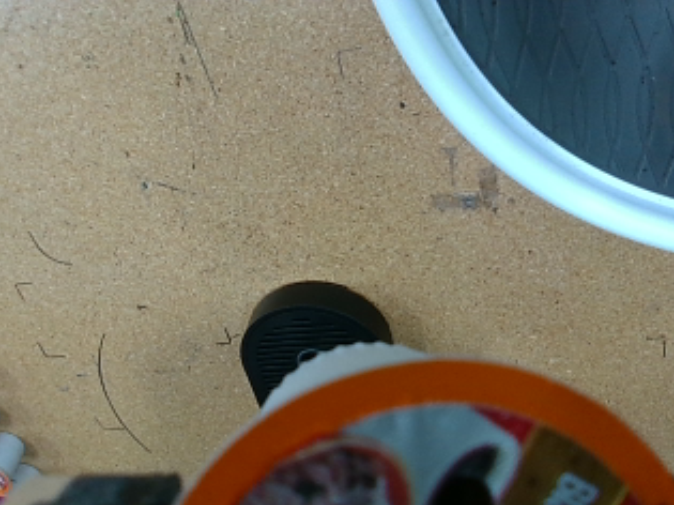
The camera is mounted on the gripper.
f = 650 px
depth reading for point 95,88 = 43.4 centimetres
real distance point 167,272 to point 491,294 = 25.0 centimetres
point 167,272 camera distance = 51.8 centimetres
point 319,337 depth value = 49.4 centimetres
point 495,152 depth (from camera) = 21.2 centimetres
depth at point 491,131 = 21.0 centimetres
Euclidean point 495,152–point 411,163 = 21.8 centimetres
